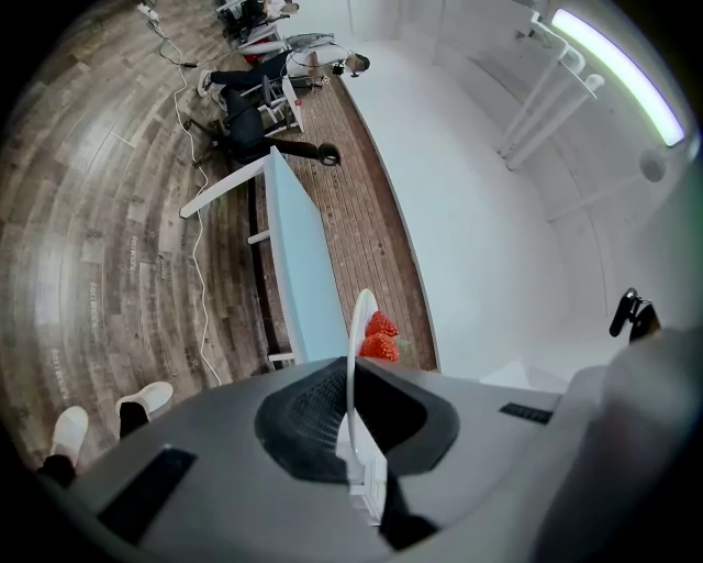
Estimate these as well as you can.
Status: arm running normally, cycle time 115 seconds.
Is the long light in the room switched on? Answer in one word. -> Yes
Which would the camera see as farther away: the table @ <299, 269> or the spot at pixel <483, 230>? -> the spot at pixel <483, 230>
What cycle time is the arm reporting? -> The arm is reporting a cycle time of 115 seconds.
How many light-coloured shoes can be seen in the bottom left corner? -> Two shoes
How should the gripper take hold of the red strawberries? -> Grip them gently so the soft fruit doesn't get squashed.
